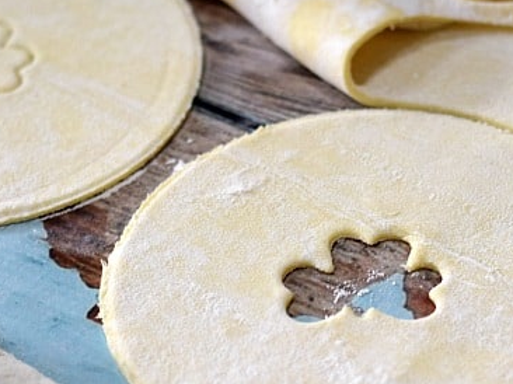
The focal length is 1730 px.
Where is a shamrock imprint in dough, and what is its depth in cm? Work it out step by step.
Position in the image: (359, 280)
Opposite edges: (286, 288), (438, 273)
Size in pixels = √((438 - 286)² + (288 - 273)²) = 153 px
True size ≈ 3.8 cm
Distance = focal length × true size / size in pixels = 1730 × 3.8 / 153 = 43.0 cm
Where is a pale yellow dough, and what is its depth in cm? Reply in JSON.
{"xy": [373, 362], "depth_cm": 41.0}
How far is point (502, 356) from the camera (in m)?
0.410
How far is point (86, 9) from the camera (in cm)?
51.1
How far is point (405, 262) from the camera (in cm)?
43.9
